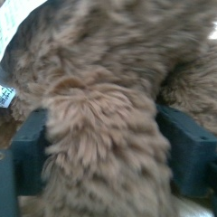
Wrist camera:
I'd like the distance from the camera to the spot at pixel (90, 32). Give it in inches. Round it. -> Maybe 3 in.
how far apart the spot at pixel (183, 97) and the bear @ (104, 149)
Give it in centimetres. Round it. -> I'd say 5 cm.
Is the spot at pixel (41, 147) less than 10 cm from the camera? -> yes
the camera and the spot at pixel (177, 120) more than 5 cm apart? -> yes
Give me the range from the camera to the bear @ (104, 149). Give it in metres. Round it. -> Roughly 0.07 m.
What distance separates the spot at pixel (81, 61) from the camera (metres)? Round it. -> Roughly 0.08 m from the viewpoint.
